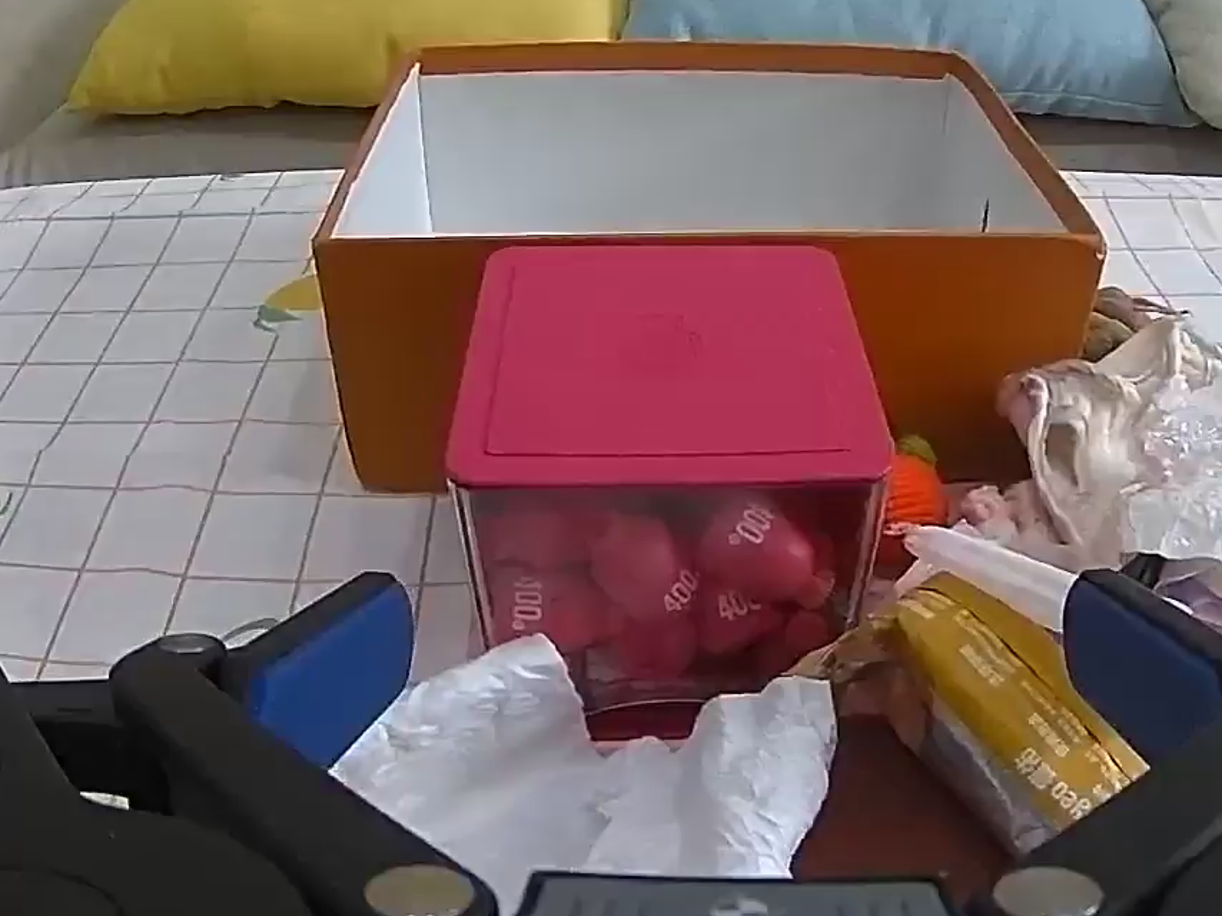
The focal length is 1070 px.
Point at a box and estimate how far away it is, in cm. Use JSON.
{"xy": [664, 448], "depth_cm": 27.3}
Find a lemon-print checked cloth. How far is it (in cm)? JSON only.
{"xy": [36, 422], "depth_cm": 42.8}
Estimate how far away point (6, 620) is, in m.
0.332
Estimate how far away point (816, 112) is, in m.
0.556
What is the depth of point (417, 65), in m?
0.515
